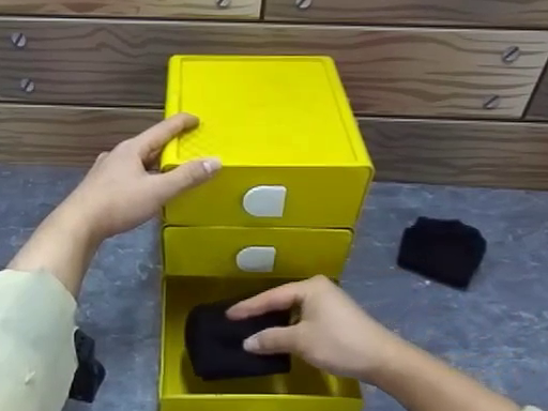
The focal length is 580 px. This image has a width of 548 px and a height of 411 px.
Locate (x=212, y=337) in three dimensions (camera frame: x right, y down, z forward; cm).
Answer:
(-5.7, 12.4, 54.6)

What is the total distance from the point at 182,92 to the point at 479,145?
455mm

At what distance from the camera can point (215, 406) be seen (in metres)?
0.533

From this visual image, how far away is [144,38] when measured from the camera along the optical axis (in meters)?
0.720

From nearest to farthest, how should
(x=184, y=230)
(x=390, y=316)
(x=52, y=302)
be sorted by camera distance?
(x=52, y=302), (x=184, y=230), (x=390, y=316)

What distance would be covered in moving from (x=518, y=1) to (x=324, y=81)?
0.265 meters

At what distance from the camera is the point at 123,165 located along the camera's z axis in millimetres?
478

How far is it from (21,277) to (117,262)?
339 millimetres

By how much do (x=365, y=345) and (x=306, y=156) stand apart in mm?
170

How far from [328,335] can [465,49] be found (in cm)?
44.6

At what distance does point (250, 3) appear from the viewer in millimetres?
700

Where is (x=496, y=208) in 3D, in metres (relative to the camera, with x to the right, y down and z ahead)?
(0.301, 0.005, 0.871)

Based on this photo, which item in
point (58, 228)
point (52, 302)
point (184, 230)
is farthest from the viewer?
point (184, 230)

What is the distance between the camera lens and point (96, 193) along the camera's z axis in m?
0.448

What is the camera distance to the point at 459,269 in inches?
29.82

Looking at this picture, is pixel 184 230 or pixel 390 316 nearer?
pixel 184 230

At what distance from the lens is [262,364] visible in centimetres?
54.3

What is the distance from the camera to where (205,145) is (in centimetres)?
54.0

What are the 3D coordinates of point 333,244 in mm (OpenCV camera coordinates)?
(57, 39, 591)

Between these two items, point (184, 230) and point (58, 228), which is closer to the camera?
point (58, 228)

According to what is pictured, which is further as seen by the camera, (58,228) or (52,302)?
(58,228)

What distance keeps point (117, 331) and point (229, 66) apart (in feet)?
1.042

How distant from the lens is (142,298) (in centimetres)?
66.8
